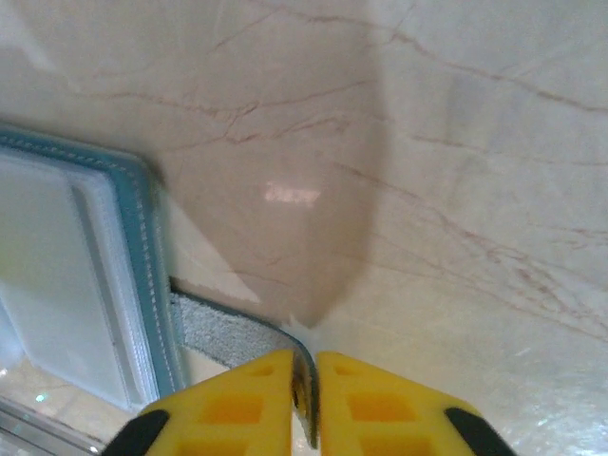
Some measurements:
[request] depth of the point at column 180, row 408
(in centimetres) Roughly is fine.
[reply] 6
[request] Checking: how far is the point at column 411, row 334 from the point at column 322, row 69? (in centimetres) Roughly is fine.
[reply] 6
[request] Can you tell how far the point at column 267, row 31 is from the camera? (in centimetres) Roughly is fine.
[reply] 6
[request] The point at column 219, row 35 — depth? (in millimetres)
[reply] 68
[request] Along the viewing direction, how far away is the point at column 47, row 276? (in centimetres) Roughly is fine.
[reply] 11
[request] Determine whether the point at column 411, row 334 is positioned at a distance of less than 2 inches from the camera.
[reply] nope
